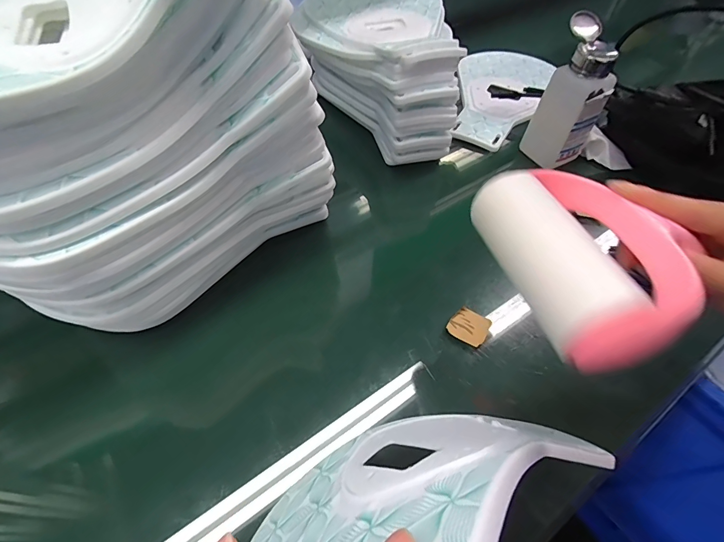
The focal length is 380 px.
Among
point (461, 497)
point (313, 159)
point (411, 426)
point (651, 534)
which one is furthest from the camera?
point (651, 534)

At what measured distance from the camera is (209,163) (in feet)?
0.844

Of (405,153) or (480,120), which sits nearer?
(405,153)

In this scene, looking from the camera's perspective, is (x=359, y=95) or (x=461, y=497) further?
(x=359, y=95)

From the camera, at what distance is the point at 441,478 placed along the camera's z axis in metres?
0.149

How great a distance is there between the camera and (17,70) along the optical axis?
0.583 feet

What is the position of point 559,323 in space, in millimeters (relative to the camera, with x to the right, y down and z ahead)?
(92, 25, 180)

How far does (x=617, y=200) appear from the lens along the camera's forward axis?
213 millimetres

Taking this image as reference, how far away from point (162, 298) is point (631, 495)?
2.214 feet

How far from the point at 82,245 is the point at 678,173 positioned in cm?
55.8

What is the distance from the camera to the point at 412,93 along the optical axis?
15.26 inches

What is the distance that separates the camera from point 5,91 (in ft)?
0.547

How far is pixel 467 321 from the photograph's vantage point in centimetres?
34.6

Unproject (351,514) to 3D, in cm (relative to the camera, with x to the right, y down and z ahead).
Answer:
(-0.5, 10.6, 16.7)

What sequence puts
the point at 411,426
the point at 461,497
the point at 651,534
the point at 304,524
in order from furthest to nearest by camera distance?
the point at 651,534
the point at 411,426
the point at 304,524
the point at 461,497

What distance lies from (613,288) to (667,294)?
0.107 feet

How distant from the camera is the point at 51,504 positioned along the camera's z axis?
2.540 feet

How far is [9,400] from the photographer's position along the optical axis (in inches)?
21.10

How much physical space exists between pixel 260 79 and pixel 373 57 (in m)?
0.212

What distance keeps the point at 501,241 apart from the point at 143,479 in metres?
1.206

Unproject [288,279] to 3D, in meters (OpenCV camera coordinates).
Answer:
(-0.092, 0.011, 0.479)

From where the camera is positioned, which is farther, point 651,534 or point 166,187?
point 651,534

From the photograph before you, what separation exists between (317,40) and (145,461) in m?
1.131
